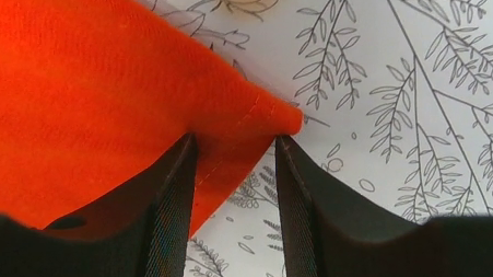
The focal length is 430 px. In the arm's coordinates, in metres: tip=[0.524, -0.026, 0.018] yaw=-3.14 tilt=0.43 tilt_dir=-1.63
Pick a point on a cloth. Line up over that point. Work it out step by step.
Cloth: at (39, 87)
Going straight down, the gripper lands at: (234, 141)
Offset right in the image ≈ -0.062 m
Offset up in the image ≈ 0.022 m
Image right, in the arm's axes = (cos(yaw), sin(yaw)) = (cos(-3.14), sin(-3.14)) = (-1.000, -0.002)
Image up, in the arm's axes = (-sin(yaw), cos(yaw)) = (0.002, -1.000)
Move = offset right · image right + offset up · image up = -0.062 · (-1.000, -0.002) + 0.022 · (0.002, -1.000) = (0.062, -0.022) m
New position = tip + move = (0.524, -0.026) + (0.062, -0.022) = (0.586, -0.048) m
Length of the move = √(0.062² + (-0.022)²) = 0.066 m
Already lined up (within 0.02 m)? 0.066 ≥ 0.02, so no
